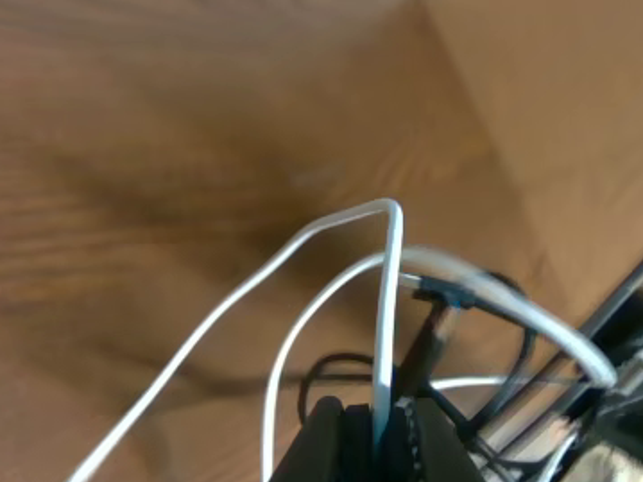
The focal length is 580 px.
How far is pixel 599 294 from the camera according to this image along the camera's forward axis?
94.1 cm

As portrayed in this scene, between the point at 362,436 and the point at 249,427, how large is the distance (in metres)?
0.395

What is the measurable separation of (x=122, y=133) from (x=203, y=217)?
9.2cm

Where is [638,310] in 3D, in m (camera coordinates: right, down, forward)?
(0.163, 0.036, 0.285)

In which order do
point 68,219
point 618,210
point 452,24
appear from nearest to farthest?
1. point 68,219
2. point 618,210
3. point 452,24

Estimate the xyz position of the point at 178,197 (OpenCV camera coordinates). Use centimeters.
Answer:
(-11.7, -3.6, 49.4)

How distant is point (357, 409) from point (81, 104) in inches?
17.31

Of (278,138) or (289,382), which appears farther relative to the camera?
(278,138)

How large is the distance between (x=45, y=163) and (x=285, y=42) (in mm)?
354

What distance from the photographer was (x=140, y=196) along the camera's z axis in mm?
470

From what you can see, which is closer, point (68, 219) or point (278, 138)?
point (68, 219)

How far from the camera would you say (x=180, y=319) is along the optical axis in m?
0.453

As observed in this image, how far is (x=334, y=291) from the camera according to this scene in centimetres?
57.5

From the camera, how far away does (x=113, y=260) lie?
434 millimetres

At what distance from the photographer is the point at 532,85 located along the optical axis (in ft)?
3.052

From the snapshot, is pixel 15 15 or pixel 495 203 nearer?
pixel 15 15

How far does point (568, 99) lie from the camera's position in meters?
0.900

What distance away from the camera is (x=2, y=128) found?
414mm

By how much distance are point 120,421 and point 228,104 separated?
31.4 centimetres

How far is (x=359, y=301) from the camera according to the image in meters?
0.602

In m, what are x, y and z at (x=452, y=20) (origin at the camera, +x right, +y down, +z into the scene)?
(0.231, -0.388, 0.995)

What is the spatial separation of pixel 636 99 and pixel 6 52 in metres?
0.818

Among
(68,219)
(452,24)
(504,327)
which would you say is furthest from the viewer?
(452,24)
